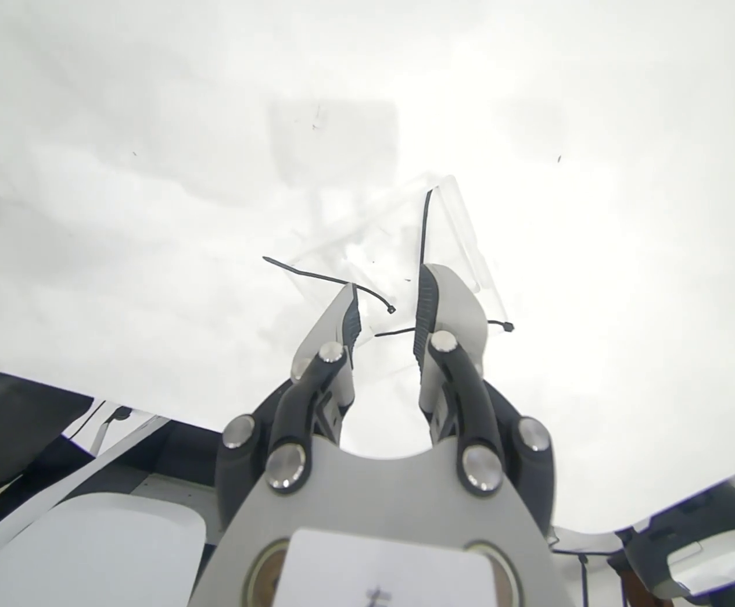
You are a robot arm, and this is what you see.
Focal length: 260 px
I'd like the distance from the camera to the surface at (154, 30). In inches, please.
4.8 inches
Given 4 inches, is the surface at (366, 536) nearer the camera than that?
yes
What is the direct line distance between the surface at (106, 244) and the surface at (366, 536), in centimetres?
22.4 centimetres
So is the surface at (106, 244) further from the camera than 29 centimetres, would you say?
no
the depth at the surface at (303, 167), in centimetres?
14.7 centimetres
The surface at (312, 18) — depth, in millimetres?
114 millimetres
